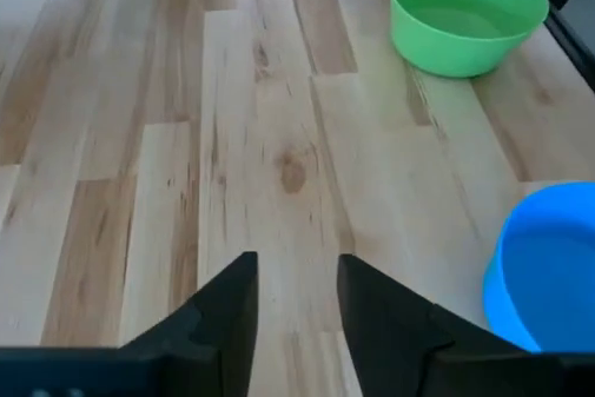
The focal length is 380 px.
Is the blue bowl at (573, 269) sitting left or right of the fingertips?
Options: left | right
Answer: right
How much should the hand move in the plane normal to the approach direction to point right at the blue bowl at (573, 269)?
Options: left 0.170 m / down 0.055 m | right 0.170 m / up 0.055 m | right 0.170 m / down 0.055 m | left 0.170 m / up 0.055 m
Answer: right 0.170 m / down 0.055 m
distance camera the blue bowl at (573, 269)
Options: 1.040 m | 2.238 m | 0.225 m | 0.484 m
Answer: 0.225 m
